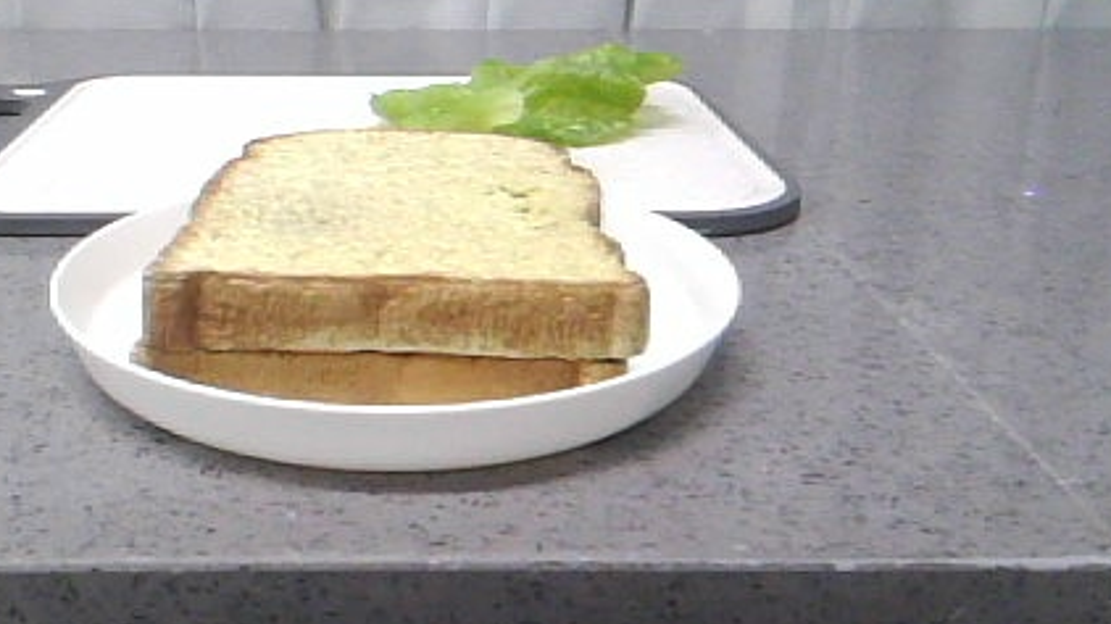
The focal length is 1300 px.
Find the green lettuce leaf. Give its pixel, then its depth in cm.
(569, 98), 54.5 cm
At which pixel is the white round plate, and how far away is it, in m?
(106, 280), 0.378 m
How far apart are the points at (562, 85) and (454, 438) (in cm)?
30.9
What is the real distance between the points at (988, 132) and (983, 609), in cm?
74.0
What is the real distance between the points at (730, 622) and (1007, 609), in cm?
5.6
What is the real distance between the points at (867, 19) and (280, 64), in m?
0.384
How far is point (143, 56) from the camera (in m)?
0.852
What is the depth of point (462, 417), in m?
0.272
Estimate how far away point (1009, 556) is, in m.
0.260
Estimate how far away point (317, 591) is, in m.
0.262
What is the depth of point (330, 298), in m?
0.292
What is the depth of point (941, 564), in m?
0.260
